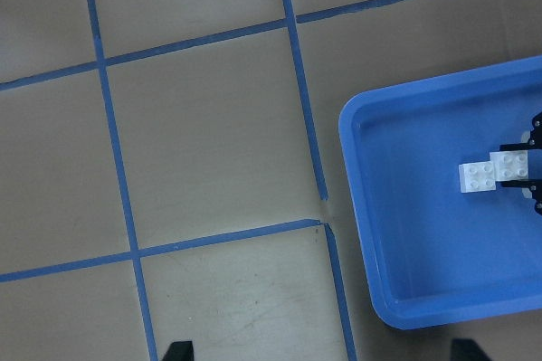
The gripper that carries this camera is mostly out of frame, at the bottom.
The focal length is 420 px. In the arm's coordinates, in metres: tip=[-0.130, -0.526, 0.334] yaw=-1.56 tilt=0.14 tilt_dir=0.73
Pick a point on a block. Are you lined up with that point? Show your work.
Block: pixel (477, 175)
Spot straight below the gripper: (329, 241)
Error right in the image ≈ 0.165 m
Error up in the image ≈ 0.076 m
Image right, in the arm's axes = (cos(yaw), sin(yaw)) = (cos(-1.56), sin(-1.56)) = (0.011, -1.000)
Image up, in the arm's axes = (-sin(yaw), cos(yaw)) = (1.000, 0.011)
Move = error right * image right + error up * image up = 0.165 * (0.011, -1.000) + 0.076 * (1.000, 0.011) = (0.078, -0.164) m
Goal = tip + move = (-0.130, -0.526) + (0.078, -0.164) = (-0.052, -0.690) m
Length of the move = sqrt(0.078^2 + (-0.164)^2) = 0.182 m
Lined up (within 0.02 m)? 0.182 >= 0.02, so no
